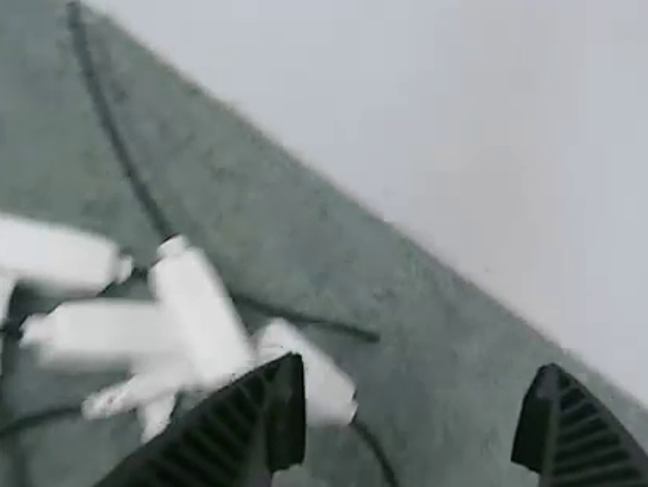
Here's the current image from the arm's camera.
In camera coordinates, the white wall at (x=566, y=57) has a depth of 29.9 centimetres.
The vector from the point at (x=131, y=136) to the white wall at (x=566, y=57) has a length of 20.0 centimetres.
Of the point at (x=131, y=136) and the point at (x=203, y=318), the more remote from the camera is the point at (x=131, y=136).
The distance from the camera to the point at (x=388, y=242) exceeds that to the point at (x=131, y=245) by 7.6 centimetres.
